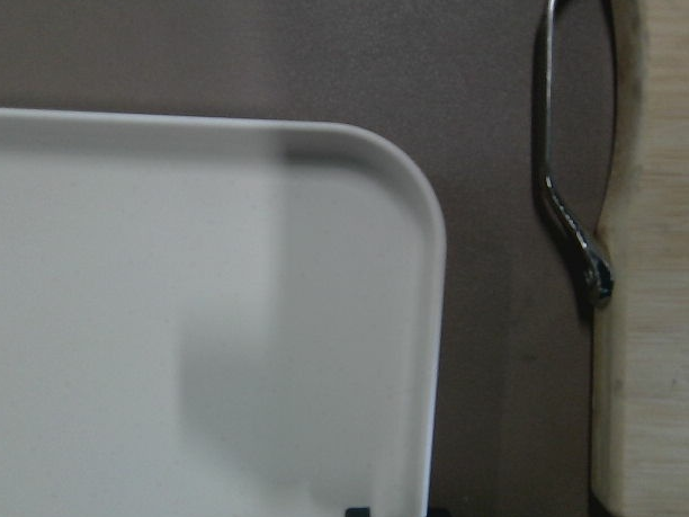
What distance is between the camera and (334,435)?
15.6 cm

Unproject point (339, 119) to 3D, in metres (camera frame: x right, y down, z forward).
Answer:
(-0.001, -0.041, 0.153)

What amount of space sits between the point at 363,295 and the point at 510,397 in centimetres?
5.1

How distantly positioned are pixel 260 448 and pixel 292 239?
0.064m

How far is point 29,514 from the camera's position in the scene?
0.163 metres

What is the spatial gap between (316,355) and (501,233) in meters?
0.065

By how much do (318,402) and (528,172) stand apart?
0.091 metres

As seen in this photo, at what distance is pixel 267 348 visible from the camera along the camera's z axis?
15.7 centimetres

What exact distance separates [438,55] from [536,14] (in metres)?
0.030

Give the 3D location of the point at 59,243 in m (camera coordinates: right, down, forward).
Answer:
(-0.088, -0.005, 0.162)

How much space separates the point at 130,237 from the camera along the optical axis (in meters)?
0.161

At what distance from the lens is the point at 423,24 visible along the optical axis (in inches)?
5.94

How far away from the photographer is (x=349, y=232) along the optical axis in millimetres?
156

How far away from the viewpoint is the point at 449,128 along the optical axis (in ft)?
0.492

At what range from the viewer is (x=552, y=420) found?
14.8cm

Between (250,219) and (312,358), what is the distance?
46 millimetres

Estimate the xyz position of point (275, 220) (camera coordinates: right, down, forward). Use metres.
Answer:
(-0.021, -0.012, 0.157)

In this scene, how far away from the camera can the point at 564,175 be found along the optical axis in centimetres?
14.9
